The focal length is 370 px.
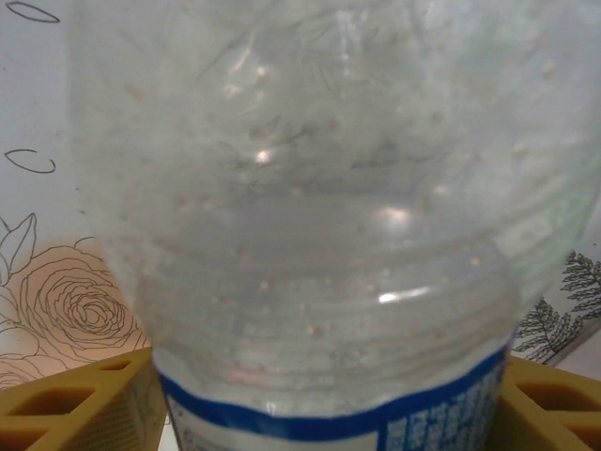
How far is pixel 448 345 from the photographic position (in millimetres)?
82

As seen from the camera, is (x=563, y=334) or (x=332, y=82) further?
(x=563, y=334)

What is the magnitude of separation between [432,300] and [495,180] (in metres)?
0.031

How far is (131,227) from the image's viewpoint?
0.090m

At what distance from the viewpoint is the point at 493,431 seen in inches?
2.64

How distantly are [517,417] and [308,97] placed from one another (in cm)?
7.0

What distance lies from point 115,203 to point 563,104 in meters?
0.103

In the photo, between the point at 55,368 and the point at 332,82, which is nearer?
the point at 332,82

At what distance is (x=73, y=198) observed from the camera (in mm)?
87

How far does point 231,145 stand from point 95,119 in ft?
0.098

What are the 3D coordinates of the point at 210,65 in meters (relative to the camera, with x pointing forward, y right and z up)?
(0.076, -0.018, 0.033)

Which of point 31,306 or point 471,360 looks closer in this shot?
point 471,360

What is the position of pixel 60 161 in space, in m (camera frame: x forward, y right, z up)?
(0.084, -0.054, 0.015)

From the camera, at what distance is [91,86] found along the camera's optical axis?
3.04 inches

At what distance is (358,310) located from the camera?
0.083 m

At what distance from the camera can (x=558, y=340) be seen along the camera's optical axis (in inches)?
4.13

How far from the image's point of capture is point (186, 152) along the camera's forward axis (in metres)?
0.083

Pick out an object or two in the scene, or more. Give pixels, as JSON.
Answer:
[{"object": "blue-labelled clear bottle", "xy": [319, 282]}]
